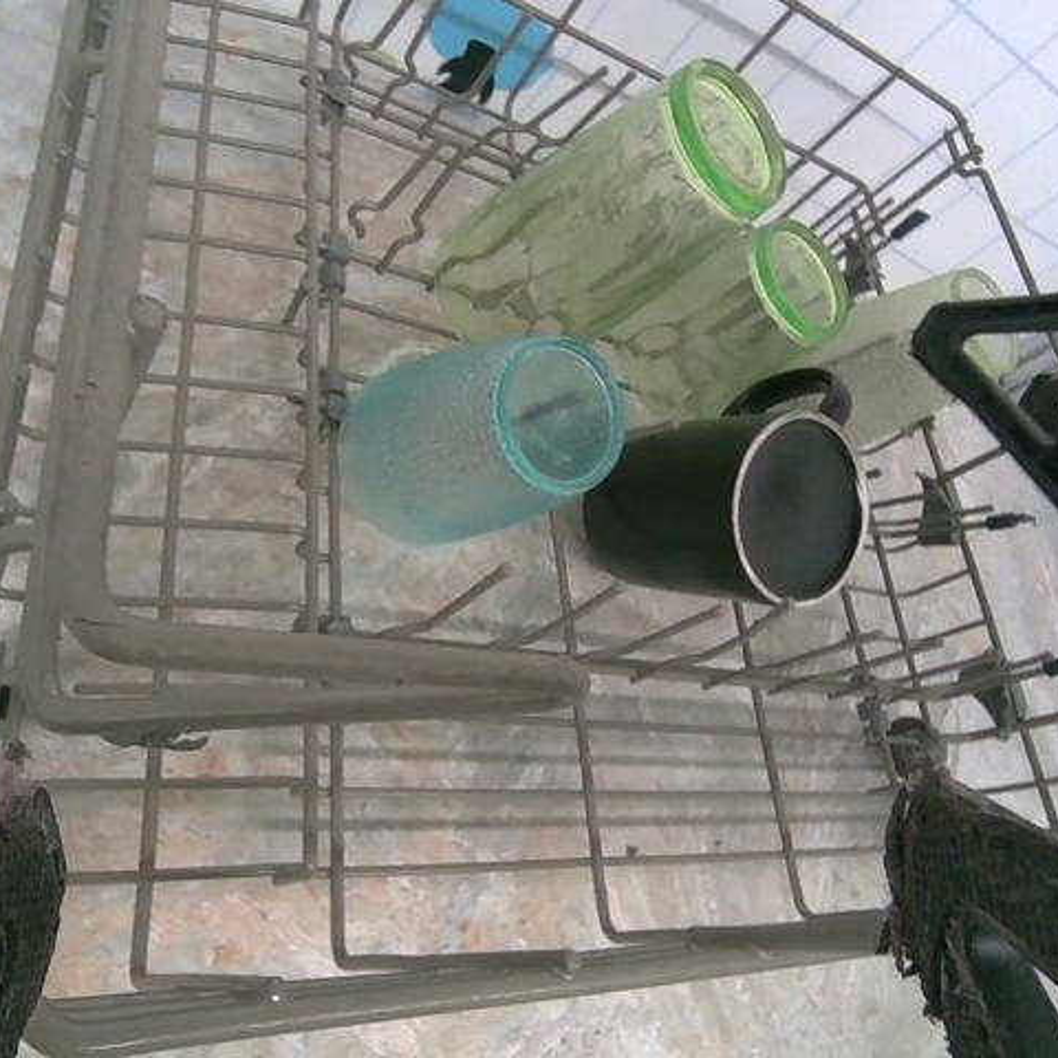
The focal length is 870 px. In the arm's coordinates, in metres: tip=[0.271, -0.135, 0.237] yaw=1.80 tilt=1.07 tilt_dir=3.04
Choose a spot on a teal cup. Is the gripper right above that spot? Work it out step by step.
Teal cup: at (481, 435)
Going straight down, the gripper lands at: (102, 942)
Error right in the image: about 0.068 m
Error up in the image: about 0.142 m
Image right, in the arm's axes = (cos(yaw), sin(yaw)) = (cos(1.80), sin(1.80)) = (-0.227, 0.974)
Image up, in the arm's axes = (-sin(yaw), cos(yaw)) = (-0.974, -0.227)
Move = error right * image right + error up * image up = 0.068 * (-0.227, 0.974) + 0.142 * (-0.974, -0.227) = (-0.154, 0.034) m
Goal = tip + move = (0.271, -0.135) + (-0.154, 0.034) = (0.117, -0.101) m
Distance to move = sqrt((-0.154)^2 + 0.034^2) = 0.158 m
Lined up (within 0.02 m)? 0.158 >= 0.02, so no
